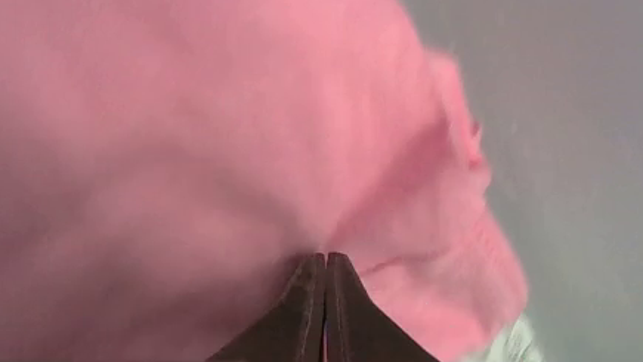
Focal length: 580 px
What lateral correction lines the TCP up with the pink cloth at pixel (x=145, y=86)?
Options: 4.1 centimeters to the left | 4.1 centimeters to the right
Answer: 4.1 centimeters to the left
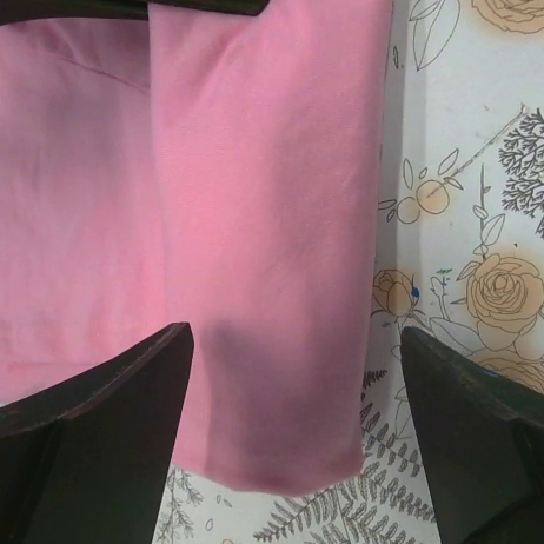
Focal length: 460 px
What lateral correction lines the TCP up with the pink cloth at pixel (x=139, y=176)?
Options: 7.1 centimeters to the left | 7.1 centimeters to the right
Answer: 7.1 centimeters to the left
